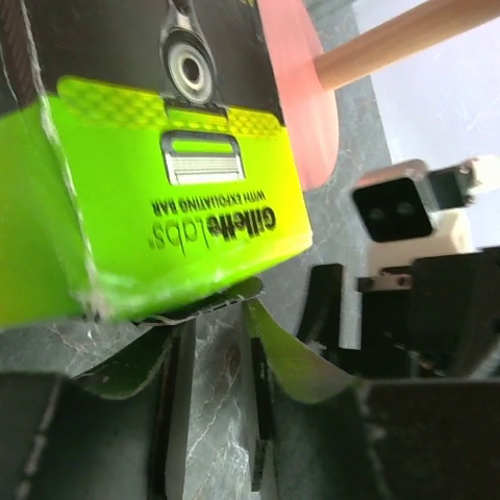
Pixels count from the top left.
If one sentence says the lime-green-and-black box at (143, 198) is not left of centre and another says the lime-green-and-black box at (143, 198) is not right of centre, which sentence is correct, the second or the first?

the second

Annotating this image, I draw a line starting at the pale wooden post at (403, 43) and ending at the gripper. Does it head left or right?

left

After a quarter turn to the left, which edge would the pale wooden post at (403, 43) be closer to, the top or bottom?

top

